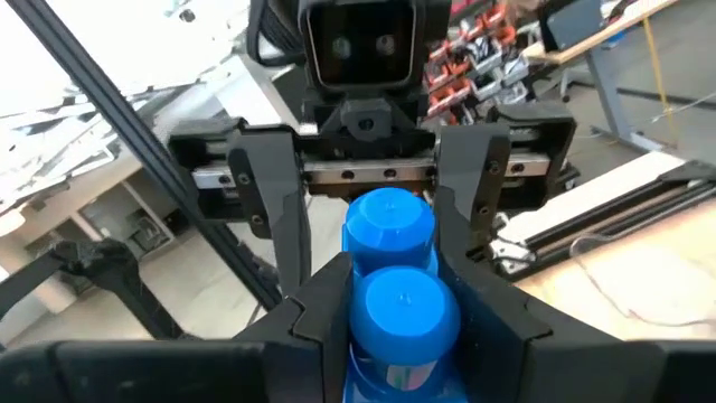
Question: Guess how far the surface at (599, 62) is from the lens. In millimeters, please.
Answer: 2141 millimeters

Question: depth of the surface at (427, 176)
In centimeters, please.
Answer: 17.2 centimeters

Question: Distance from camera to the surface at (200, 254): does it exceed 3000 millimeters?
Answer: yes

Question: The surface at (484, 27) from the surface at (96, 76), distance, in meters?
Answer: 1.925 meters

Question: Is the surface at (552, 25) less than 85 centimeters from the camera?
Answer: no

